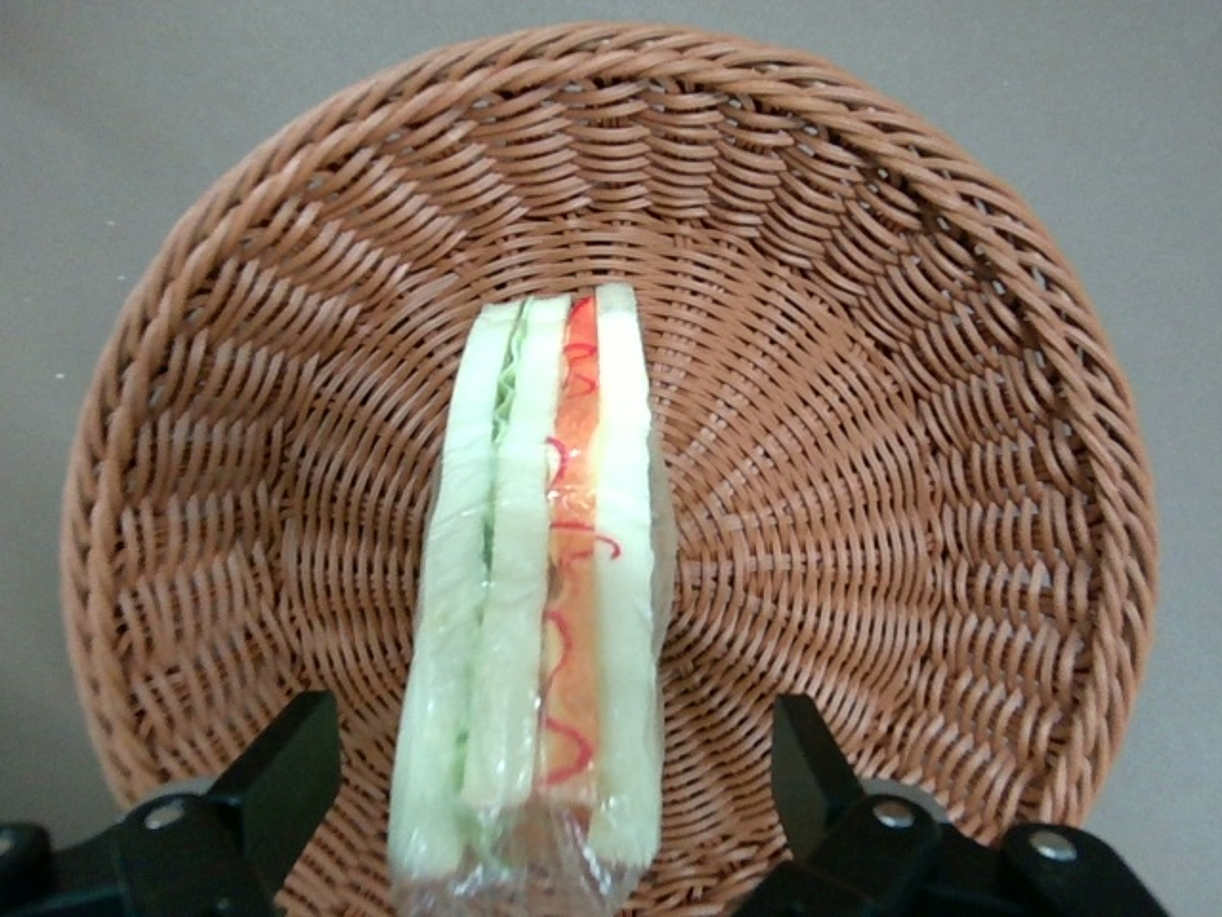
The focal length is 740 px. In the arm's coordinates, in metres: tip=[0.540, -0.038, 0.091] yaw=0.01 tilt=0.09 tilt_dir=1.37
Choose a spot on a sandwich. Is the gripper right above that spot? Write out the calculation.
Sandwich: pixel (539, 612)
Where the gripper would land: (561, 705)
Offset right in the picture ≈ -0.004 m
Offset up in the picture ≈ 0.025 m
Picture right, in the arm's axes = (cos(yaw), sin(yaw)) = (cos(0.01), sin(0.01)) = (1.000, 0.010)
Picture up, in the arm's axes = (-sin(yaw), cos(yaw)) = (-0.010, 1.000)
Move = offset right · picture right + offset up · picture up = -0.004 · (1.000, 0.010) + 0.025 · (-0.010, 1.000) = (-0.004, 0.025) m
Goal = tip + move = (0.540, -0.038) + (-0.004, 0.025) = (0.536, -0.013) m
Length of the move = √((-0.004)² + 0.025²) = 0.025 m
Lined up (within 0.02 m)? 0.025 ≥ 0.02, so no
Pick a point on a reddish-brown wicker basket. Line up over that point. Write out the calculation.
Reddish-brown wicker basket: pixel (898, 423)
Where the gripper would land: (561, 705)
Offset right in the picture ≈ 0.105 m
Offset up in the picture ≈ 0.060 m
Picture right, in the arm's axes = (cos(yaw), sin(yaw)) = (cos(0.01), sin(0.01)) = (1.000, 0.010)
Picture up, in the arm's axes = (-sin(yaw), cos(yaw)) = (-0.010, 1.000)
Move = offset right · picture right + offset up · picture up = 0.105 · (1.000, 0.010) + 0.060 · (-0.010, 1.000) = (0.104, 0.061) m
Goal = tip + move = (0.540, -0.038) + (0.104, 0.061) = (0.644, 0.023) m
Length of the move = √(0.104² + 0.061²) = 0.121 m
Lined up to begin with (within 0.02 m)? 0.121 ≥ 0.02, so no
